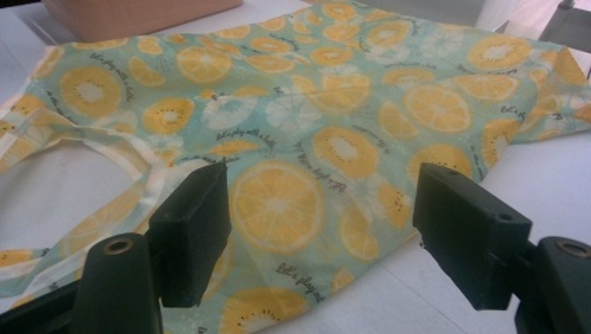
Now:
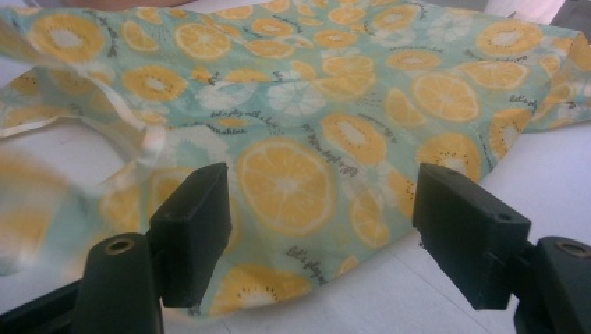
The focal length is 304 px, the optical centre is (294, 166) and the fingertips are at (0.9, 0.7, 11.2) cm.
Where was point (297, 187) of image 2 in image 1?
[287, 205]
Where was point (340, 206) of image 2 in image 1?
[329, 221]
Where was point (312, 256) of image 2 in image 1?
[303, 272]
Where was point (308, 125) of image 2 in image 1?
[300, 144]
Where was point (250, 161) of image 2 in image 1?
[243, 186]
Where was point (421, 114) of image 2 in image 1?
[413, 126]
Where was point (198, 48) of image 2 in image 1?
[201, 71]
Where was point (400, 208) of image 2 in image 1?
[389, 220]
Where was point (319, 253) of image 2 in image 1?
[310, 269]
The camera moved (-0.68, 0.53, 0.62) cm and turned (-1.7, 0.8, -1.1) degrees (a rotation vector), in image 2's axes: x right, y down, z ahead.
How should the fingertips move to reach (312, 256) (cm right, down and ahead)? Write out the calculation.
In image 1: (303, 272)
Lens distortion: small, but the shift is too small to rely on once the turn is undone
Depth ≈ 16.0 cm
Right of the camera = (x - centre x) × depth / focal length = (312 - 294) × 16.0 / 304 = 0.9 cm
Down from the camera = (y - centre y) × depth / focal length = (256 - 166) × 16.0 / 304 = 4.7 cm
Offset = (right, down, depth) - fingertips = (0.9, 4.7, 16.0) - (0.9, 0.7, 11.2) = (0.0, 4.0, 4.8) cm
Between the fingers? no
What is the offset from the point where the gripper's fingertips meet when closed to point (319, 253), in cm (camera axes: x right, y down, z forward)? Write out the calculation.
In image 1: (310, 269)
Lens distortion: small, but the shift is too small to rely on once the turn is undone
Depth ≈ 16.1 cm
Right of the camera = (x - centre x) × depth / focal length = (319 - 294) × 16.1 / 304 = 1.3 cm
Down from the camera = (y - centre y) × depth / focal length = (253 - 166) × 16.1 / 304 = 4.6 cm
Offset = (right, down, depth) - fingertips = (1.3, 4.6, 16.1) - (0.9, 0.7, 11.2) = (0.4, 3.9, 4.9) cm
Between the fingers? no
